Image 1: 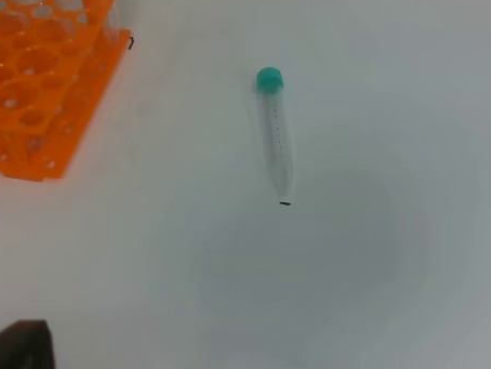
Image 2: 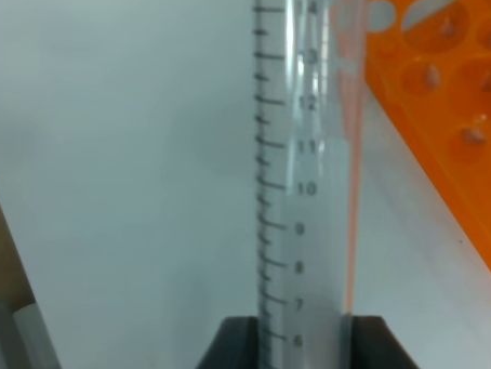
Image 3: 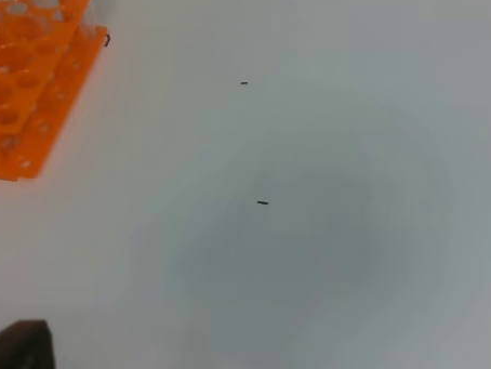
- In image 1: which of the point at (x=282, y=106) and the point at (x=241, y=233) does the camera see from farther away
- The point at (x=282, y=106).
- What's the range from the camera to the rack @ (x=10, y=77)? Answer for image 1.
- 47.2 centimeters.
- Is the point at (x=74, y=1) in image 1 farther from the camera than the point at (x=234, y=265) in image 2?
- Yes.
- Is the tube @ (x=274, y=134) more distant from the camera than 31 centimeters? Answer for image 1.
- Yes.
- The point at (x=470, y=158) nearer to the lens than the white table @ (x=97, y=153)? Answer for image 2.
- Yes.
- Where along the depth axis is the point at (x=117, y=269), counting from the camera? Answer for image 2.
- 30.1 centimeters.
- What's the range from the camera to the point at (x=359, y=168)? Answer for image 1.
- 48.1 centimeters.
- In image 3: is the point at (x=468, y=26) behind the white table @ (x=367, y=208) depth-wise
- Yes.
